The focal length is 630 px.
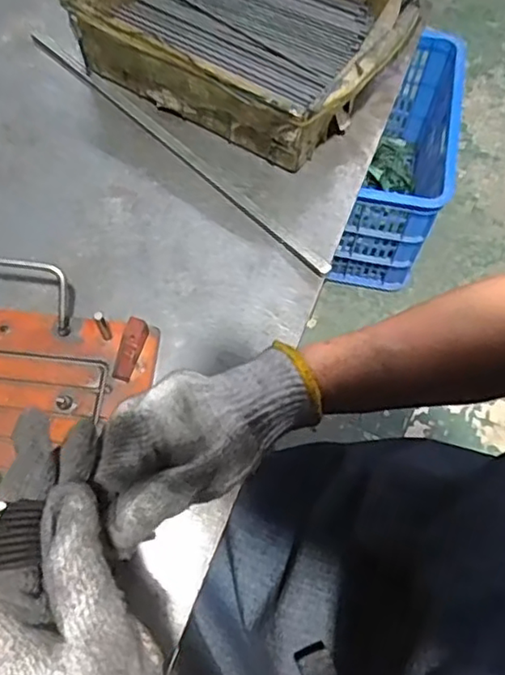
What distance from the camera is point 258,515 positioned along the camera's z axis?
1.826ft

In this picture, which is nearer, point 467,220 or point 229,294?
point 229,294

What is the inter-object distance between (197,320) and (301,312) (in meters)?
0.080

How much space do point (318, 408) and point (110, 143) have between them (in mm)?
326

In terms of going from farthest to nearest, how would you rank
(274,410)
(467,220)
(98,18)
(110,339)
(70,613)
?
(467,220) > (98,18) > (110,339) > (274,410) > (70,613)

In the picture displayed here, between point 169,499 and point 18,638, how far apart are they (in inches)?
3.88

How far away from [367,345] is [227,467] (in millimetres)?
102

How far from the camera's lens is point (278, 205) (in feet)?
1.697

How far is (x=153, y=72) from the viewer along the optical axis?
51.8 cm

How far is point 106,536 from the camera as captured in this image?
302 millimetres

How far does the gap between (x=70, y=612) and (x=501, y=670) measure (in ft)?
0.536

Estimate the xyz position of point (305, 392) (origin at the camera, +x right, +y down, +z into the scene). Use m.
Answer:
(0.028, 0.029, 0.333)

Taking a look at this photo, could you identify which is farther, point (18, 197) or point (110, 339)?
point (18, 197)

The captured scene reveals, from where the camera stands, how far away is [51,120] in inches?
21.57

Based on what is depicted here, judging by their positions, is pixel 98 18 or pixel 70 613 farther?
pixel 98 18

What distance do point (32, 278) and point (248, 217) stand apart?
0.578 feet

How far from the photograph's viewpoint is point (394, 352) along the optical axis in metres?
0.347

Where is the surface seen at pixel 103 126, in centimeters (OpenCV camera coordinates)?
(-13.0, -18.4, 54.5)

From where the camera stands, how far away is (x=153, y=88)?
21.30 inches

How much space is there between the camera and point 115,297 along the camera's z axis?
48.1cm

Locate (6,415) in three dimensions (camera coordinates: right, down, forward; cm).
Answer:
(-16.6, 5.2, 42.5)

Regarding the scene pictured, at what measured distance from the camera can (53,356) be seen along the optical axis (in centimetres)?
44.8

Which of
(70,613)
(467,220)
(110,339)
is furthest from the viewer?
(467,220)
